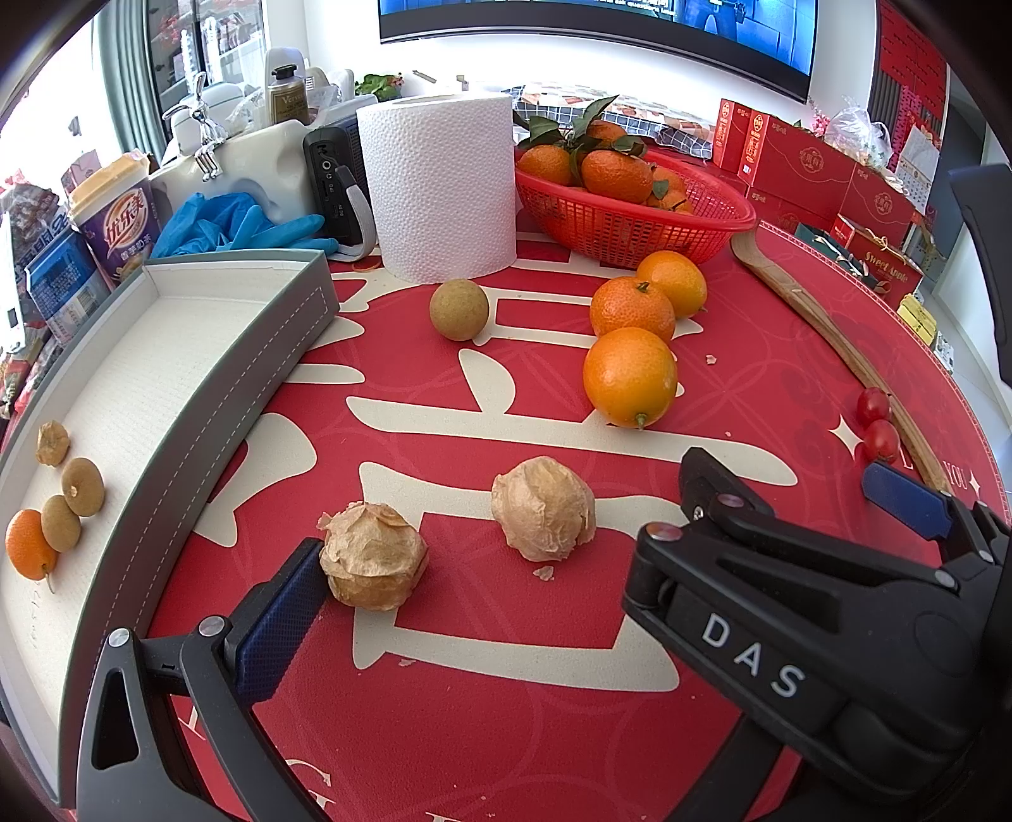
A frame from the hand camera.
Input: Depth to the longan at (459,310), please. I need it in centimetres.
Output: 15.3
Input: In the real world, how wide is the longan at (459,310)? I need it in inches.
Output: 1.0
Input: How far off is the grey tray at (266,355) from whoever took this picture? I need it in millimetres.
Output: 135
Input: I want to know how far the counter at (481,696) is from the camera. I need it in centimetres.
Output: 8.9
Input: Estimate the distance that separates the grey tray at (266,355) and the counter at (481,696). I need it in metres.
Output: 0.144
